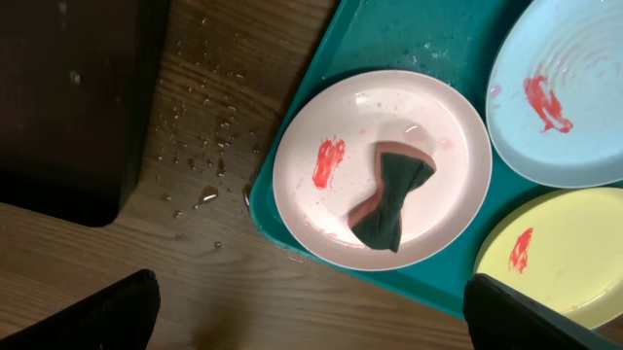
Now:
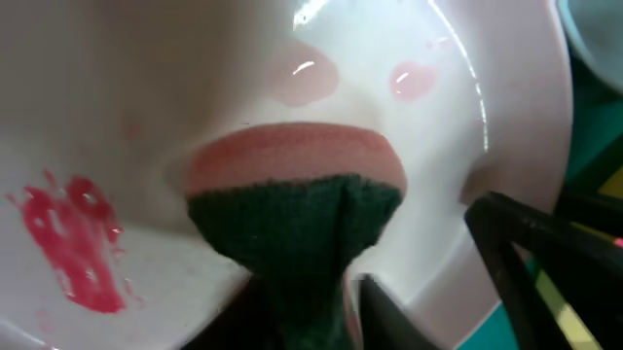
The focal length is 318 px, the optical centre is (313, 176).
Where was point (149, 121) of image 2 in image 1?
[368, 131]
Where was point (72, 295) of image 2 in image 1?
[314, 177]
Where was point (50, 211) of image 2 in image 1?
[328, 147]
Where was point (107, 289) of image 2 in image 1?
[325, 179]
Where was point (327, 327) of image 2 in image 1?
[400, 205]
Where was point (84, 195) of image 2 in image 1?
[340, 146]
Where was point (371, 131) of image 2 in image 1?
[429, 155]
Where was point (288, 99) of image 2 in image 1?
[408, 137]
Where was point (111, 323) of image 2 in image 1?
[317, 193]
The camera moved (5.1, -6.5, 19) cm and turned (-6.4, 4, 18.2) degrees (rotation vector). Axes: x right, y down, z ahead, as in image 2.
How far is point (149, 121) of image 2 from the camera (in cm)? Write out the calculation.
In image 1: (368, 131)
Lens distortion: small
With the camera's turn undone = (368, 131) rotated by (6.4, -4, -18.2) degrees = (324, 83)
Disparity in x = 324 - 149 = 175 px
Pixels from centre = 324 - 313 = 11 px
Depth = (focal length * move right - pixels from centre * move ahead) / disparity = (318 * 5.1 - 11 * 19) / 175 = (1621.8 - 209) / 175 = 1412.8 / 175 = 8.1 cm
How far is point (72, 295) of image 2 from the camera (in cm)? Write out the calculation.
In image 1: (314, 177)
Lens distortion: small
With the camera's turn undone = (314, 177) rotated by (6.4, -4, -18.2) degrees = (287, 145)
Disparity in x = 287 - 72 = 215 px
Pixels from centre = 287 - 313 = -26 px
Depth = (focal length * move right - pixels from centre * move ahead) / disparity = (318 * 5.1 - (-26) * 19) / 215 = (1621.8 - (-494)) / 215 = 2115.8 / 215 = 9.8 cm
